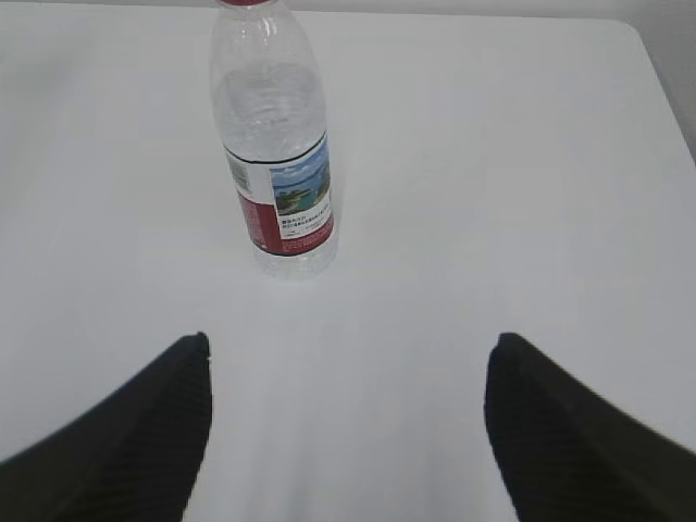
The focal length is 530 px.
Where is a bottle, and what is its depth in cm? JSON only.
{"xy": [272, 141], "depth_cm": 29.0}
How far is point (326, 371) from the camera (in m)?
0.35
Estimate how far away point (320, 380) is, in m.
0.35
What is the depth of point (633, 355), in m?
0.35
